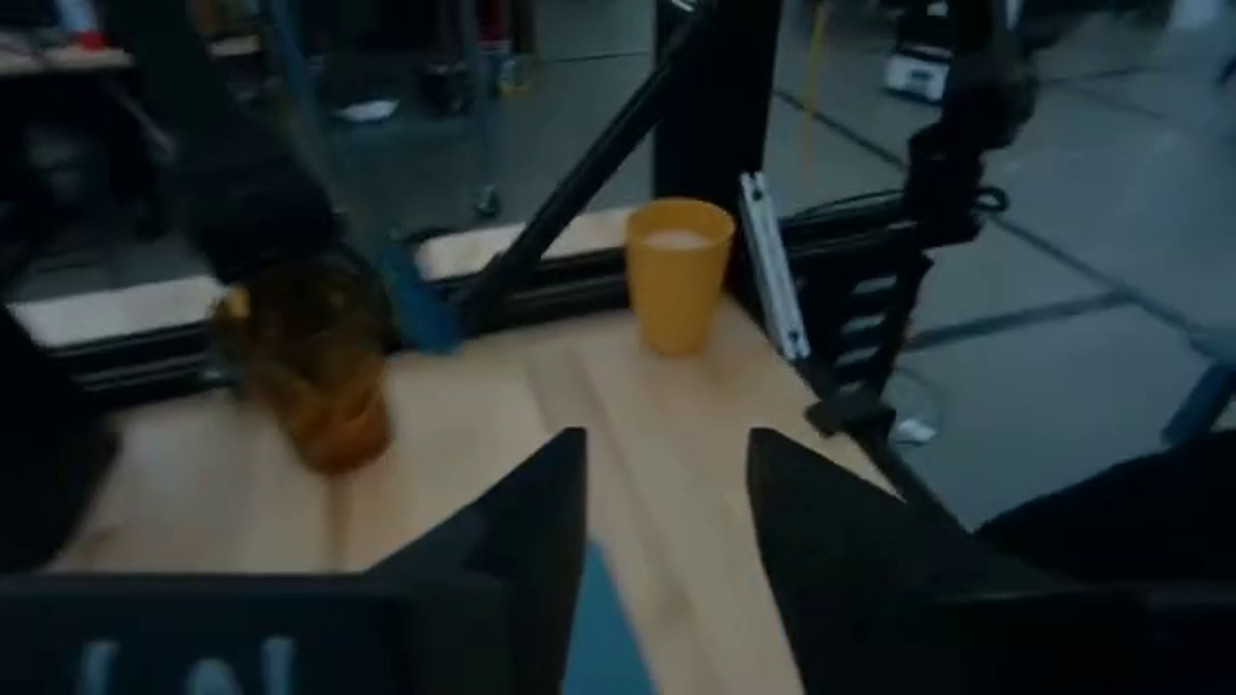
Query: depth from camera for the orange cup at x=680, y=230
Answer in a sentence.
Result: The depth of the orange cup at x=680, y=230 is 48.3 centimeters.
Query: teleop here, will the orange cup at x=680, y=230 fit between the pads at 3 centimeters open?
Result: No.
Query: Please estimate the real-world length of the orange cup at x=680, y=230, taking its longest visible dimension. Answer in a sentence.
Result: Measured end to end, the orange cup at x=680, y=230 is approximately 12.0 centimeters.
